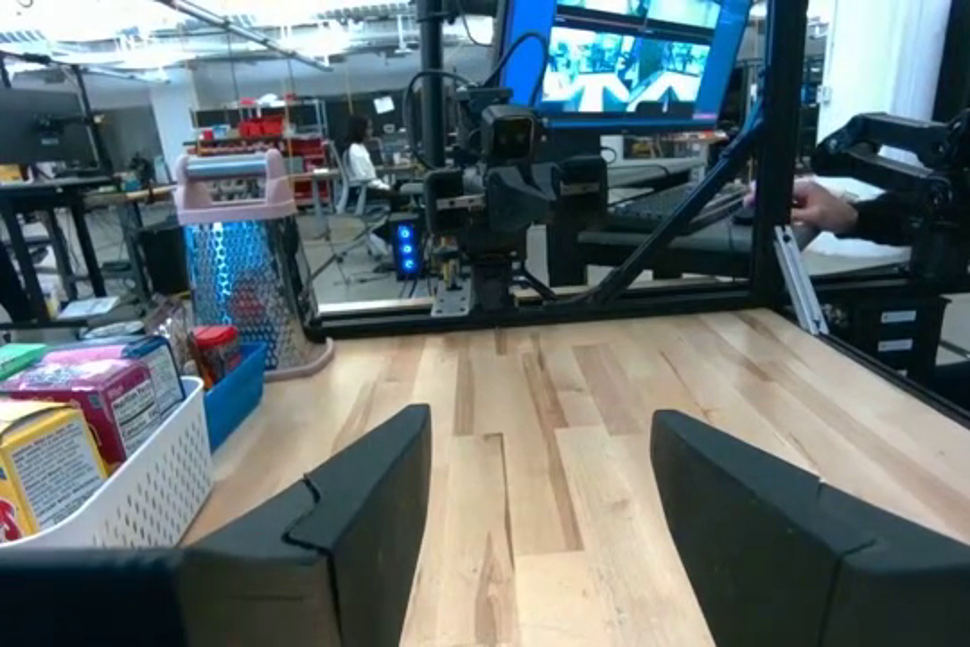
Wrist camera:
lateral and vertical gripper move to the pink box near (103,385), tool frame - left 23cm / down 8cm
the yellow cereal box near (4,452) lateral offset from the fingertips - left 24cm
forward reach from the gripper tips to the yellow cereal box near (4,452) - 13cm
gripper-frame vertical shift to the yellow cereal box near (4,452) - down 9cm
